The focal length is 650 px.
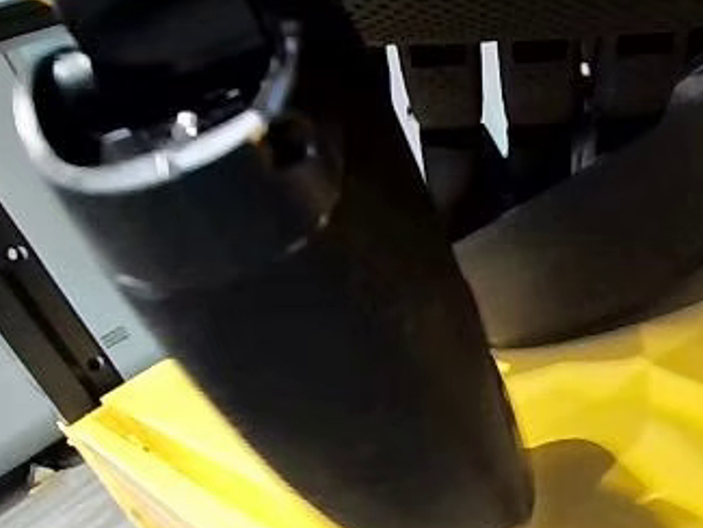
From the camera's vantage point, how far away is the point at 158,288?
0.186ft

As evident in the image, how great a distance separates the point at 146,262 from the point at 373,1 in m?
0.036

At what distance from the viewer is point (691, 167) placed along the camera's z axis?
13.3 cm

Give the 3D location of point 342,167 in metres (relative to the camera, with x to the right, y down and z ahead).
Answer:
(-0.001, -0.008, 0.054)

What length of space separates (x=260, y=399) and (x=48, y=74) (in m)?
0.033

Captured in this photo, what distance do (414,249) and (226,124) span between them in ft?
0.065

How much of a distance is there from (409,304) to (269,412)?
0.017 m

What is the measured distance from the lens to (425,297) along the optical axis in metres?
0.063

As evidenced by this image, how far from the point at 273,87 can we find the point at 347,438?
3.5 cm

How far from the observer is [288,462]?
7.1 cm

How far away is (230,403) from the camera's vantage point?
66 mm

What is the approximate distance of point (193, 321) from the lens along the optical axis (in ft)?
0.191

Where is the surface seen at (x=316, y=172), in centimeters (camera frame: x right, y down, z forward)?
(-0.2, -0.7, 5.3)

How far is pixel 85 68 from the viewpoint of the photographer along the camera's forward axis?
59 mm

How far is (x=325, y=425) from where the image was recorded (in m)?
0.066

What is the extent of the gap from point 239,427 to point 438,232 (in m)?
0.028

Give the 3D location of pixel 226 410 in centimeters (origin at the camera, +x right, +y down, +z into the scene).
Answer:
(-1.2, 1.4, 6.8)

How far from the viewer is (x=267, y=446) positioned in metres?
0.070
